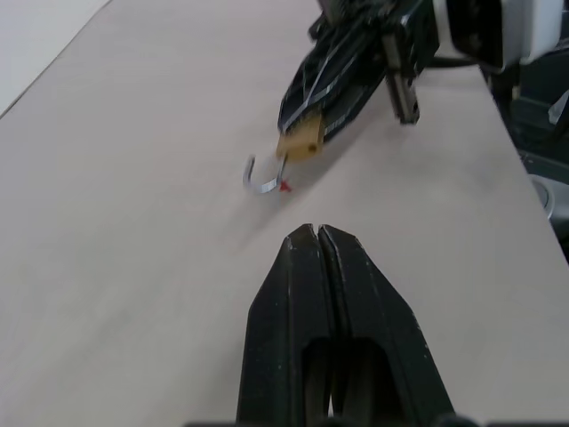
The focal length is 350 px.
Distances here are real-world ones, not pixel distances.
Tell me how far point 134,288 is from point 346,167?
14.4 cm

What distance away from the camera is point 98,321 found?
0.526ft

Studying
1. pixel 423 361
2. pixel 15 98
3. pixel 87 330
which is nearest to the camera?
pixel 423 361

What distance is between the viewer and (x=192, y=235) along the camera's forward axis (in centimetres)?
19.4

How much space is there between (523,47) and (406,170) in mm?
90

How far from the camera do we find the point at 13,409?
0.14m

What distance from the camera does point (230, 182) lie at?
0.715 feet

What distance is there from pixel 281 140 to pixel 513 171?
0.545ft

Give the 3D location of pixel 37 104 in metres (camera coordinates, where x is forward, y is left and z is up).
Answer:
(0.260, 0.186, 0.082)

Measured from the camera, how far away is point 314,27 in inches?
8.05

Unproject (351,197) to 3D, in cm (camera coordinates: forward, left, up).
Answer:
(21.4, -4.0, 1.0)

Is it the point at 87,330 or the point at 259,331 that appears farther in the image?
the point at 87,330

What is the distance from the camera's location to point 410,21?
0.538 feet

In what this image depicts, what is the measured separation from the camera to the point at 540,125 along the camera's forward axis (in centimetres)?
91.2

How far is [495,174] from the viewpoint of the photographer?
9.11 inches

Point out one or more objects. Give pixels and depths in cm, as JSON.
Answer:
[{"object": "brass padlock", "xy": [300, 143], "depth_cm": 16.7}]

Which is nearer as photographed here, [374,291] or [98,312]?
[374,291]

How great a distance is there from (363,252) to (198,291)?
116 mm
